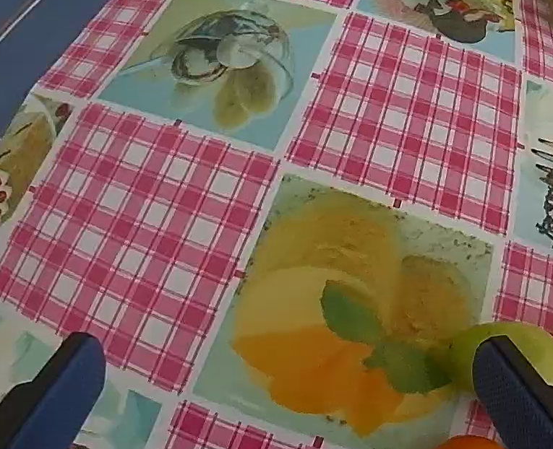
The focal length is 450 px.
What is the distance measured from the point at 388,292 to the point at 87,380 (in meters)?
0.138

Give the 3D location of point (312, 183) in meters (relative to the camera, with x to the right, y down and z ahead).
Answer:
(0.018, -0.020, 0.215)

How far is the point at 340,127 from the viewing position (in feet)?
0.751

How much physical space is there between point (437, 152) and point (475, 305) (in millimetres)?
83

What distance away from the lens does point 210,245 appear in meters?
0.204

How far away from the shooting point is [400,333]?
18.7 cm

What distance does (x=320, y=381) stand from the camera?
0.179 metres

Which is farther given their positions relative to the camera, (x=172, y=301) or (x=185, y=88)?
(x=185, y=88)

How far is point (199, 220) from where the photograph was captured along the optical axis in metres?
0.209

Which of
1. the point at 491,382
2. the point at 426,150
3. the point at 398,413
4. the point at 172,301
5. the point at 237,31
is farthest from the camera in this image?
the point at 237,31

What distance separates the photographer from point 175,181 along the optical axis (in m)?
0.216

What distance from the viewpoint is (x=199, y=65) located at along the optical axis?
0.247 metres

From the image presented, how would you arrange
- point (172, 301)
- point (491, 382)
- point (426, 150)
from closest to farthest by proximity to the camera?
point (491, 382), point (172, 301), point (426, 150)

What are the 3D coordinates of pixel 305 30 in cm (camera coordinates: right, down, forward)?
(1.8, -12.0, 25.6)

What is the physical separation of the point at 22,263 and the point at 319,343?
5.96 inches

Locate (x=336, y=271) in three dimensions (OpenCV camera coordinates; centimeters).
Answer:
(2.7, 2.1, 19.9)

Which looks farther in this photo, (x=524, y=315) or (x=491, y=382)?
(x=524, y=315)

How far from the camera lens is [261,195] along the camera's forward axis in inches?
8.38

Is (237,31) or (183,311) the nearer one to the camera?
(183,311)

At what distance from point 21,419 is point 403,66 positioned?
0.253 metres

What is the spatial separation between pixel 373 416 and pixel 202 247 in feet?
0.352

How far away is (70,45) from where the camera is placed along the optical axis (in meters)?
0.258

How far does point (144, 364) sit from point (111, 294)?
0.036 m
